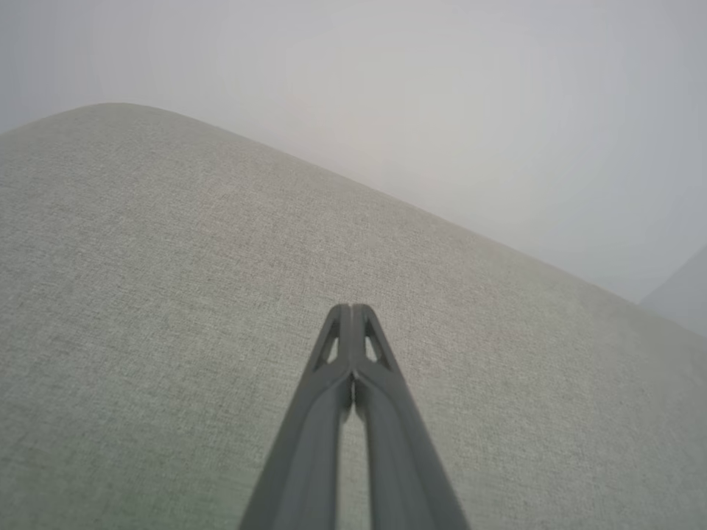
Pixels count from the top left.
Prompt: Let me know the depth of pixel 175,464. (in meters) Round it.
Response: ~0.16 m

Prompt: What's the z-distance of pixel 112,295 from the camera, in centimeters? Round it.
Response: ~21 cm

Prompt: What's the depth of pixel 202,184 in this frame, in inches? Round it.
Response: ~13 in

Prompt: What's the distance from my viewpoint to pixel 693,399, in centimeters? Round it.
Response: ~35 cm

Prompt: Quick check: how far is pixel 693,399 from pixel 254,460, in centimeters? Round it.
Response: ~44 cm

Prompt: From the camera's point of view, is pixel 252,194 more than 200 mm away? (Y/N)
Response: Y

